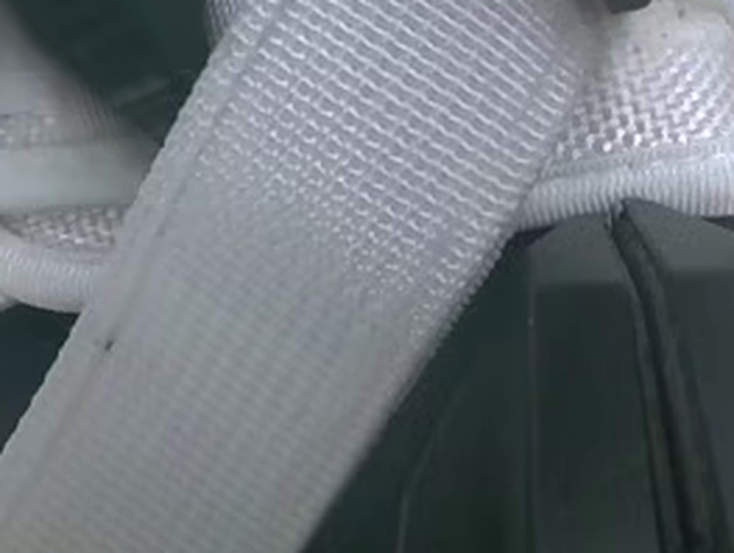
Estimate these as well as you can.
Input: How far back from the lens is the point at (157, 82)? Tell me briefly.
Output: Its depth is about 3.3 in.
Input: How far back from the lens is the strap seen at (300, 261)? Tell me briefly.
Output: Its depth is about 3.1 in.
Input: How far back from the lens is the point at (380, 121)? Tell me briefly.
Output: Its depth is about 3.1 in.
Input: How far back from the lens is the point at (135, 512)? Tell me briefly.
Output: Its depth is about 3.1 in.
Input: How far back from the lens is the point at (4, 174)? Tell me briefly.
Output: Its depth is about 4.4 in.
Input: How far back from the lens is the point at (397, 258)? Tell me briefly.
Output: Its depth is about 3.1 in.
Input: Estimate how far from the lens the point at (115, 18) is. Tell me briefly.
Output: 3.3 in.
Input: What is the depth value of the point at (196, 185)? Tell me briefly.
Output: Looks like 3.2 in.
